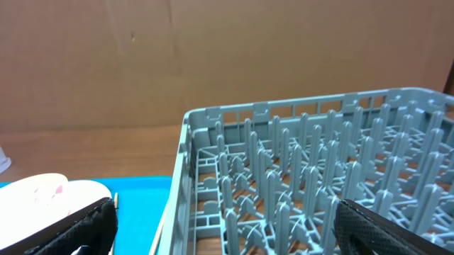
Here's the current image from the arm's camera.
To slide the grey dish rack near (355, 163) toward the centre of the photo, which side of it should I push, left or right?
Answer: right
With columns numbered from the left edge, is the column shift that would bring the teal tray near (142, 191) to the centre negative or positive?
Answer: positive
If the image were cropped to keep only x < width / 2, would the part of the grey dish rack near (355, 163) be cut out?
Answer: yes
